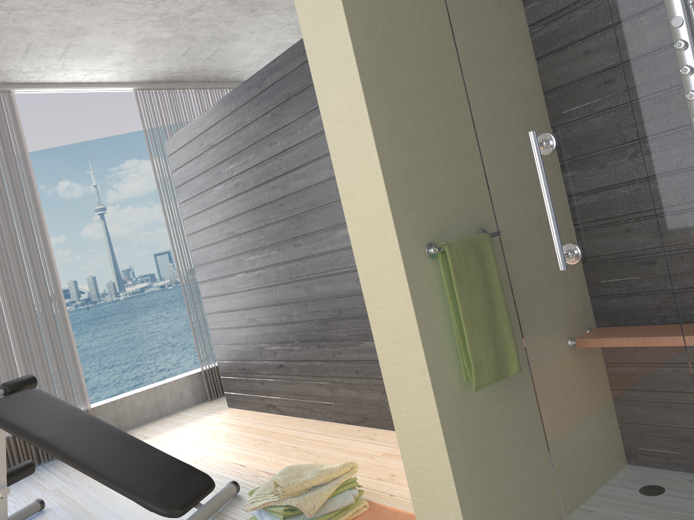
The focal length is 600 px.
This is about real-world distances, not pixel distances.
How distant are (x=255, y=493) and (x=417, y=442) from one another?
0.94 m

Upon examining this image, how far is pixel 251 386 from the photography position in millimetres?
4358

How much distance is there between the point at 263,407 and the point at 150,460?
156 cm

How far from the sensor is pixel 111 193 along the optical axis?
32530 millimetres

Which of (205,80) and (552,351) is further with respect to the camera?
(205,80)

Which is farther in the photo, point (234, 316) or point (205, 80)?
point (205, 80)

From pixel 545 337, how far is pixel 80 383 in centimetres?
411

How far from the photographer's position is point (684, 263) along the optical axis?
3.65 feet

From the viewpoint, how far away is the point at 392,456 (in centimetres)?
286

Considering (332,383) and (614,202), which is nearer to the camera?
(614,202)

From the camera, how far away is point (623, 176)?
46.0 inches

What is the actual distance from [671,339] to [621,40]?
0.58m

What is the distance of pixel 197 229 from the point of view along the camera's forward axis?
4.54 meters

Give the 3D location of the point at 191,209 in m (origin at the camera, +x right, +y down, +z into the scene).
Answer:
(-1.18, -0.38, 4.55)

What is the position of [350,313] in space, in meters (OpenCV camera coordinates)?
(0.02, 0.29, 3.31)

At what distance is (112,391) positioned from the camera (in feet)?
106

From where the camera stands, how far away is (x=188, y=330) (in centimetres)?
3306

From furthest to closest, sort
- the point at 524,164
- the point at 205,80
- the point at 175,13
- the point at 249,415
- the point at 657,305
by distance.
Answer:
the point at 205,80 → the point at 249,415 → the point at 175,13 → the point at 524,164 → the point at 657,305

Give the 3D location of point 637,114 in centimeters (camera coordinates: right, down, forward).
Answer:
(54, -27, 113)

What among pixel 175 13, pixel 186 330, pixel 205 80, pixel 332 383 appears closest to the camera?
pixel 332 383

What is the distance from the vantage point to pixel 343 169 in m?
1.76

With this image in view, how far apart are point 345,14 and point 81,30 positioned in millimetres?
2931

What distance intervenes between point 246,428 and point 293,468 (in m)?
1.55
